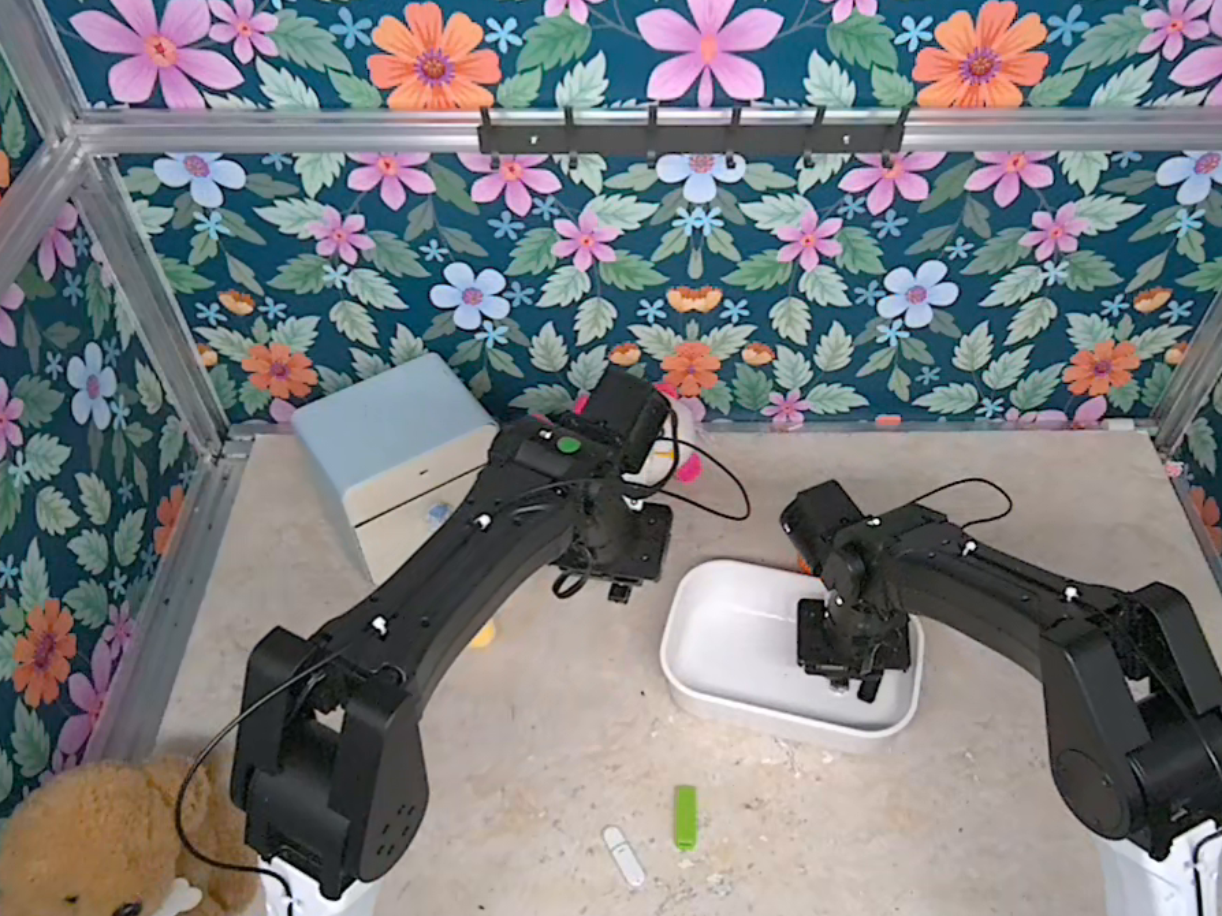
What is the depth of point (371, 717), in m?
0.503
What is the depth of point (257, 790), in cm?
54.5
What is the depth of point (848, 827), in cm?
91.6
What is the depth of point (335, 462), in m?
0.997
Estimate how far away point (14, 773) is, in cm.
90.8
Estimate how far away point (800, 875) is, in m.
0.885
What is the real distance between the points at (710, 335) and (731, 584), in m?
0.319
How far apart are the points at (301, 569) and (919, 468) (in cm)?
72.6
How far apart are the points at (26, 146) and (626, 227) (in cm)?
56.8
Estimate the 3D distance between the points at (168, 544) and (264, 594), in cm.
17.4
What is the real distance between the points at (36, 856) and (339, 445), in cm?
46.0
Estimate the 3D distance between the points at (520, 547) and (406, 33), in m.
0.548
